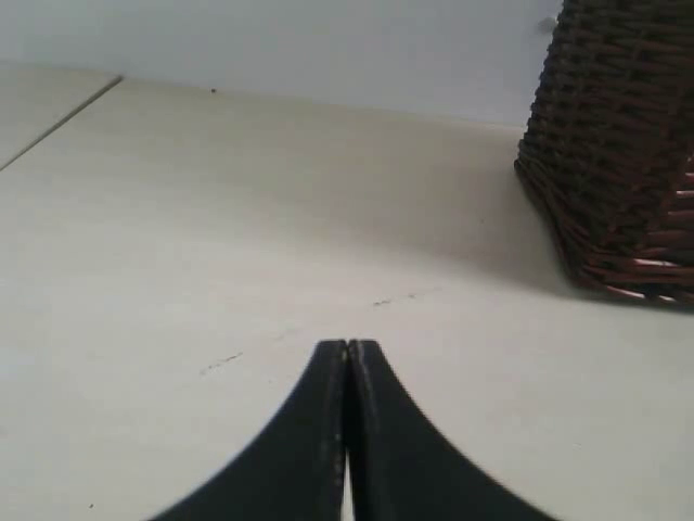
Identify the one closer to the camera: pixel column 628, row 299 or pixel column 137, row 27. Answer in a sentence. The nearer to the camera, of pixel column 628, row 299 and pixel column 137, row 27, is pixel column 628, row 299.
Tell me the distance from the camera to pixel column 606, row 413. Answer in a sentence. In camera coordinates, pixel column 606, row 413 has a depth of 32.1 cm.
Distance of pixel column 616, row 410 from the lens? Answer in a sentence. The camera is separated from pixel column 616, row 410 by 32.2 cm.
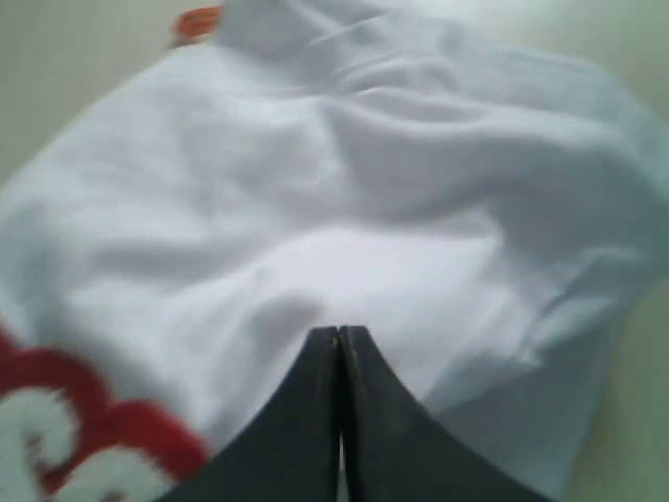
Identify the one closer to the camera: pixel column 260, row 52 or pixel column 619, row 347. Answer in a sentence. The nearer to the camera, of pixel column 260, row 52 and pixel column 619, row 347, is pixel column 619, row 347.
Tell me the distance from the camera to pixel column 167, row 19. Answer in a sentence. In camera coordinates, pixel column 167, row 19 has a depth of 27.2 cm.
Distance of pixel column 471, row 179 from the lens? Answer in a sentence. The camera is separated from pixel column 471, row 179 by 20.2 cm.
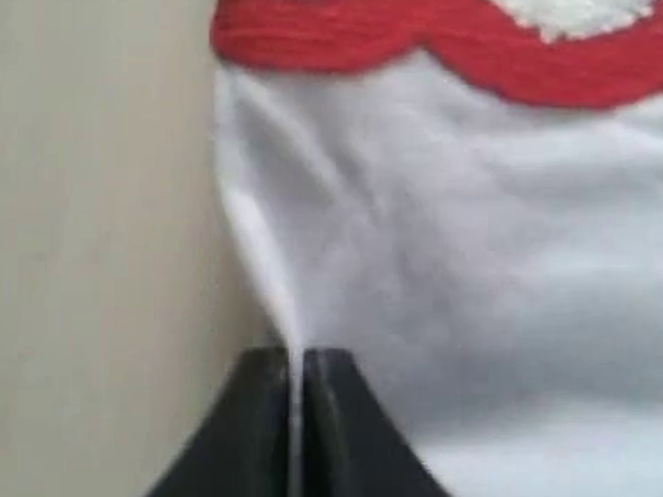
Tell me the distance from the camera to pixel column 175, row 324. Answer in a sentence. In camera coordinates, pixel column 175, row 324 has a depth of 15.9 cm.
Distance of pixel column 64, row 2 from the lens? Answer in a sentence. The camera is separated from pixel column 64, row 2 by 17.6 cm.
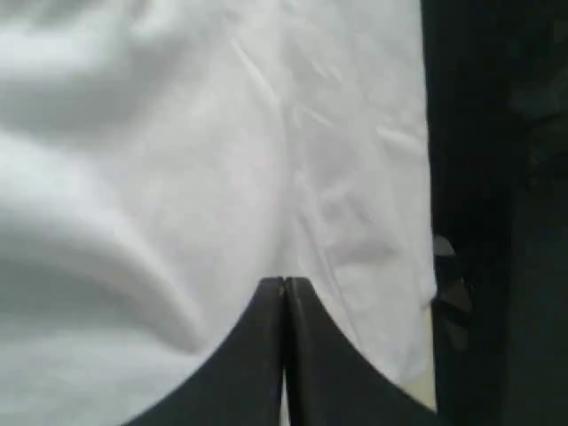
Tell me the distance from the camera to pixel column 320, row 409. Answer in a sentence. In camera coordinates, pixel column 320, row 409 has a depth of 6.0 cm.
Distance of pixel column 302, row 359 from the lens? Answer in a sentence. The camera is separated from pixel column 302, row 359 by 7.7 cm.
